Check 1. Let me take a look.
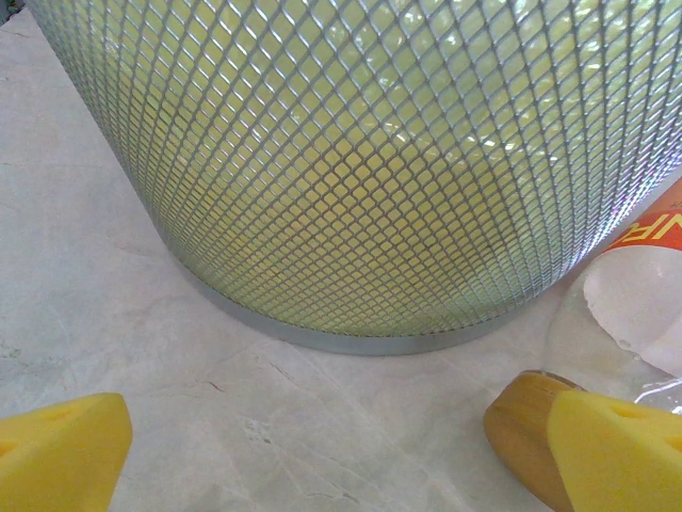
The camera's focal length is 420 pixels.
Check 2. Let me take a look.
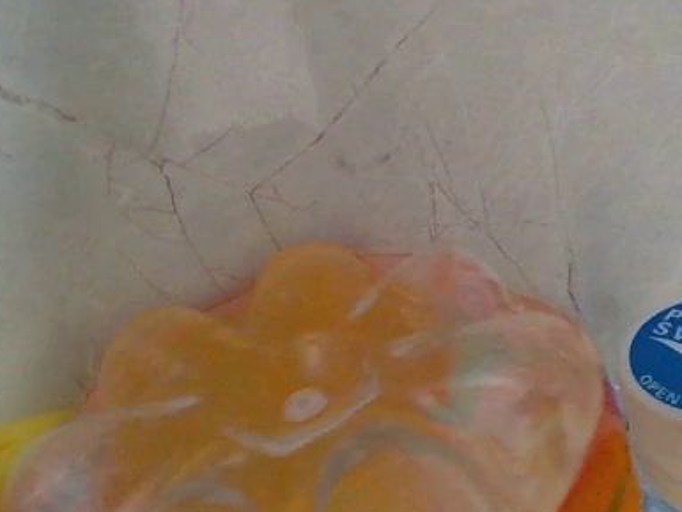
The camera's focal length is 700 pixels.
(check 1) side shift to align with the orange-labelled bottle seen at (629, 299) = right: 10 cm
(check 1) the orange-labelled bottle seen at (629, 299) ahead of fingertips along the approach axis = 6 cm
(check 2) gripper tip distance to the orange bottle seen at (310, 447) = 2 cm
